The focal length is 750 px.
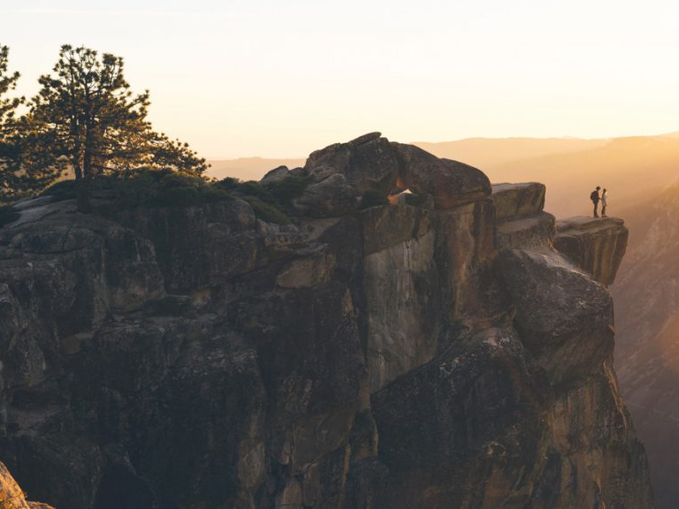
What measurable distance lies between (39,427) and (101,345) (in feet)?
18.9

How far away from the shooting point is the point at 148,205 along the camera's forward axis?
45.7m

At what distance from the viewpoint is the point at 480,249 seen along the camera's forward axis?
2097 inches

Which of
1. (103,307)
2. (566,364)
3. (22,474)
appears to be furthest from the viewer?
(566,364)

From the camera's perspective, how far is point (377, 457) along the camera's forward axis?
1888 inches

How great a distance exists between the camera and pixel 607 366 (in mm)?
57544

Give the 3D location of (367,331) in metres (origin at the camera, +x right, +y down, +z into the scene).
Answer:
(1.84, 5.10, 49.15)

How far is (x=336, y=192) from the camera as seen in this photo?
50032 millimetres

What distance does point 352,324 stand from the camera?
47.0 meters

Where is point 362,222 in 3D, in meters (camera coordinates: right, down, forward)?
(1.56, -2.15, 49.68)

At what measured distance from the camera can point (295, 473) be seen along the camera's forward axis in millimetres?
45007

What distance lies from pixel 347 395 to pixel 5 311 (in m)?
20.2

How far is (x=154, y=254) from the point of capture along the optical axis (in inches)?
1757

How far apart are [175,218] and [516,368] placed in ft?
79.5

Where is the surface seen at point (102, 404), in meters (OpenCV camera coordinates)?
(-12.72, 8.06, 40.16)

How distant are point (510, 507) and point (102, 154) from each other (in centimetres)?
3570

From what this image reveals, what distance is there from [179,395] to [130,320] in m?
5.27

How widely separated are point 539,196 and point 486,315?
13187mm

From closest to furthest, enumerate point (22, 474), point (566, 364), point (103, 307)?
point (22, 474) → point (103, 307) → point (566, 364)

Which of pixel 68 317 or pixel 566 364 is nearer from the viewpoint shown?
pixel 68 317

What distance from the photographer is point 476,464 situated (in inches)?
1877
